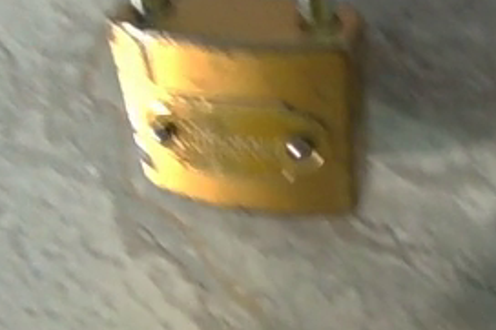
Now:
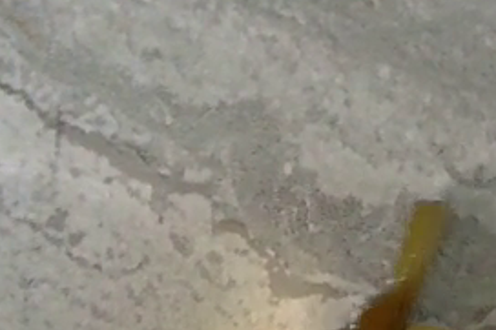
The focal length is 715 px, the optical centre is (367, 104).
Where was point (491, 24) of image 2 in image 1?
out of view
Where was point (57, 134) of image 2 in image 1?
out of view
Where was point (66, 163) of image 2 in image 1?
out of view
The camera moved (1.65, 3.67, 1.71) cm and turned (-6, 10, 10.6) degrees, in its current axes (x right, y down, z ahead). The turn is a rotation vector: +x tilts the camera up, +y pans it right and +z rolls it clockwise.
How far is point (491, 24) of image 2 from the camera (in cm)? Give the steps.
Same point in image 1: out of view, so can't triangulate
Estimated depth ≈ 8.7 cm
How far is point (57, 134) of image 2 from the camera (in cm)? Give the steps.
Same point in image 1: out of view, so can't triangulate
Estimated depth ≈ 9.0 cm
